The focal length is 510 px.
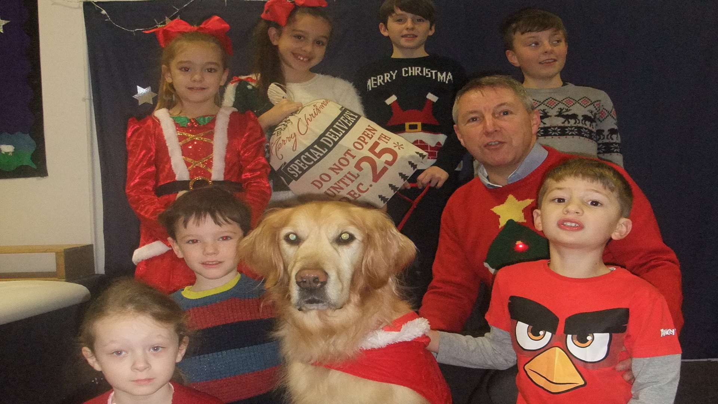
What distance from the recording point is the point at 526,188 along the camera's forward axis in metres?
1.92

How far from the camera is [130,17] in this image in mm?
3059

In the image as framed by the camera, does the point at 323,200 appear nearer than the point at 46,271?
Yes

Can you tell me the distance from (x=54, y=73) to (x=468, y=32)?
2.66 meters

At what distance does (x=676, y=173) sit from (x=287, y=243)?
2626mm

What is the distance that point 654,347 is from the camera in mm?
1222

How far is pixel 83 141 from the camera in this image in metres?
3.34

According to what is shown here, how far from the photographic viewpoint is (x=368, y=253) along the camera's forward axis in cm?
156

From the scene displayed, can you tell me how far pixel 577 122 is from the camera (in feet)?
8.38

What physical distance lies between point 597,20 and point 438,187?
1.47 m

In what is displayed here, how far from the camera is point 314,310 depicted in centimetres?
154

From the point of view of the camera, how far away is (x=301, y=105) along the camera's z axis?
2.51 metres

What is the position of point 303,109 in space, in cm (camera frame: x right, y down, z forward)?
(-26, -44, 240)

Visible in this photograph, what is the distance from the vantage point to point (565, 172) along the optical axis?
54.8 inches

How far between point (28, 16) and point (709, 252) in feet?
14.8

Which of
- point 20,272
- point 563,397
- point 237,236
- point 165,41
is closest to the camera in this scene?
point 563,397

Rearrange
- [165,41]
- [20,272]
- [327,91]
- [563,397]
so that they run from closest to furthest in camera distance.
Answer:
[563,397], [165,41], [327,91], [20,272]

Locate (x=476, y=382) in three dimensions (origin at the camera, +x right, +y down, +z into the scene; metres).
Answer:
(0.64, 0.99, 2.77)

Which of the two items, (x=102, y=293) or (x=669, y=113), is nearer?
(x=102, y=293)

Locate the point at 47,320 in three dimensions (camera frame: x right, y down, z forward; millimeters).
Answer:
(-1427, 544, 2322)

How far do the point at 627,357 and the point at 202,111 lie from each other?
1.88 m

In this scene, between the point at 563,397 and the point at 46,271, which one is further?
the point at 46,271

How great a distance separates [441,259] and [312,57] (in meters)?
1.32
